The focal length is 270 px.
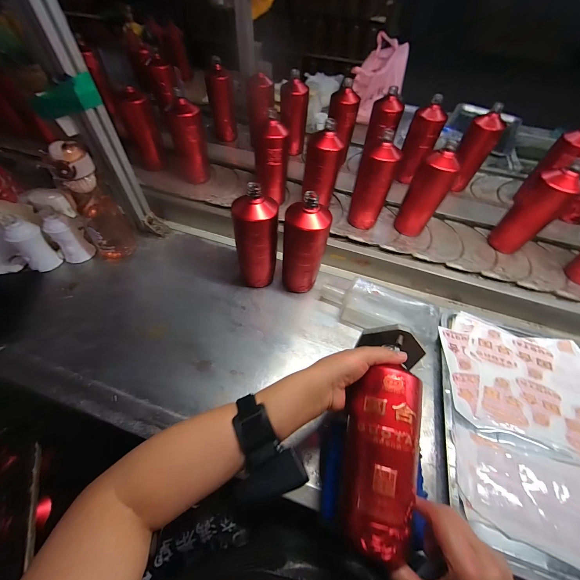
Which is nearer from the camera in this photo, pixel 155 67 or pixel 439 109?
pixel 439 109

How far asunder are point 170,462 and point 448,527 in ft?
0.892

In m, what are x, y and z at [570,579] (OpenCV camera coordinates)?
(0.348, 0.358, 0.330)

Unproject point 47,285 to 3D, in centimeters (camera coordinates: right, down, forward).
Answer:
(-52.1, -1.0, 57.2)

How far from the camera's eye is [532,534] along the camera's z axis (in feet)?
1.174

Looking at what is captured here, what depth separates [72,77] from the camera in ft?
1.410

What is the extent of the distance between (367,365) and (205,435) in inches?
7.67

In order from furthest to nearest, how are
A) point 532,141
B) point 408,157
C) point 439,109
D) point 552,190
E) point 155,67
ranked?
point 532,141 → point 155,67 → point 408,157 → point 439,109 → point 552,190

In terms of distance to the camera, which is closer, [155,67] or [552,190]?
[552,190]

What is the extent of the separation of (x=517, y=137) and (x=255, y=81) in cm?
111.1

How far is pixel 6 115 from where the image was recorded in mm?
921

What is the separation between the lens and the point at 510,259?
2.147ft

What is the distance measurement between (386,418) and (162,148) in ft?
2.849

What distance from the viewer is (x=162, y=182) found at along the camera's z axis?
768mm

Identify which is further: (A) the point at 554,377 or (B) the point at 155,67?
(B) the point at 155,67

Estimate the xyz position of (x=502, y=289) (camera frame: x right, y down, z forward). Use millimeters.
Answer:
(461, -1, 579)

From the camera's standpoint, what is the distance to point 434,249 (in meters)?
0.661

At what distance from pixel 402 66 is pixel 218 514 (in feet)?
4.778

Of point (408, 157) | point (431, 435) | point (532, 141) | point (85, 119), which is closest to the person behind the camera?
point (431, 435)

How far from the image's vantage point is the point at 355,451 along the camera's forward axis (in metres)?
0.310

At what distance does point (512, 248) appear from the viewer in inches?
25.66

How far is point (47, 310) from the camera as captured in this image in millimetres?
526

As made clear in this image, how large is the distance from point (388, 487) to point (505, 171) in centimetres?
108.5
